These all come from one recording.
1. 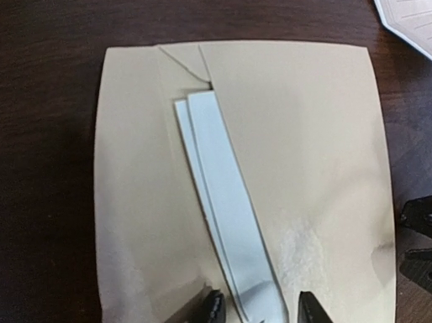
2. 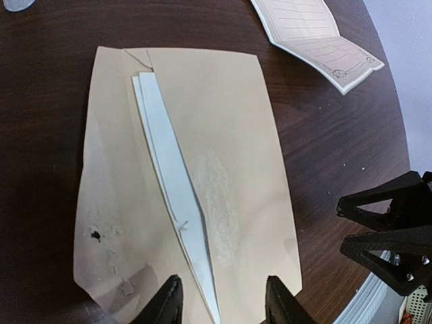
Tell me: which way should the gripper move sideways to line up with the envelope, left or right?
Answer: Left.
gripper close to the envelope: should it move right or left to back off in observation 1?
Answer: Left.
